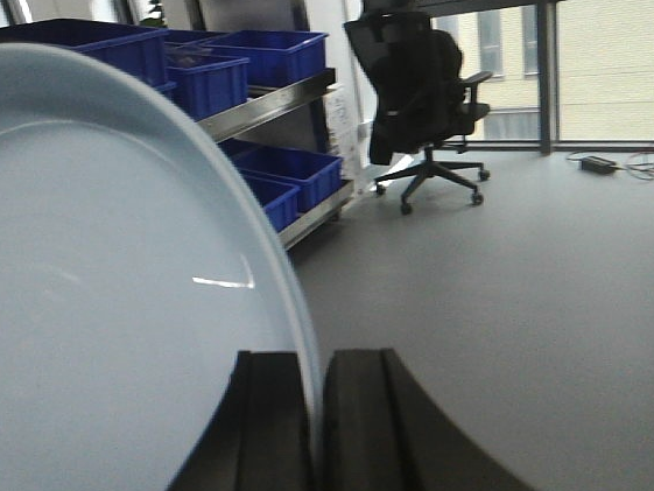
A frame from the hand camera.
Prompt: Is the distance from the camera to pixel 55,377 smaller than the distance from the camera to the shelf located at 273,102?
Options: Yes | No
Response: Yes

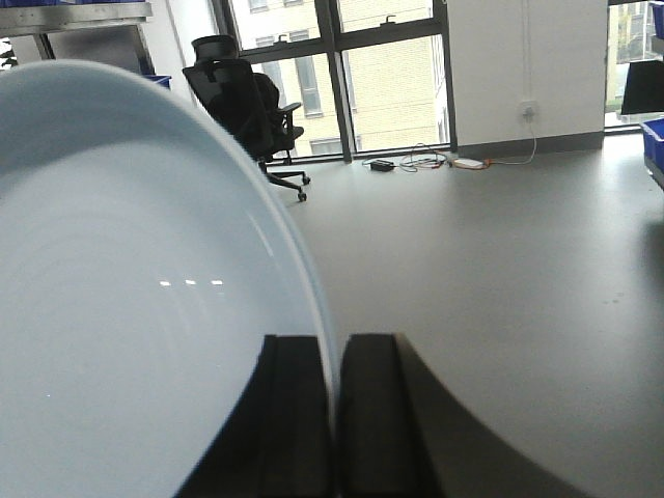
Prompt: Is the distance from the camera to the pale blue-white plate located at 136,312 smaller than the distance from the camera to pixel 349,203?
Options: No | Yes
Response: Yes

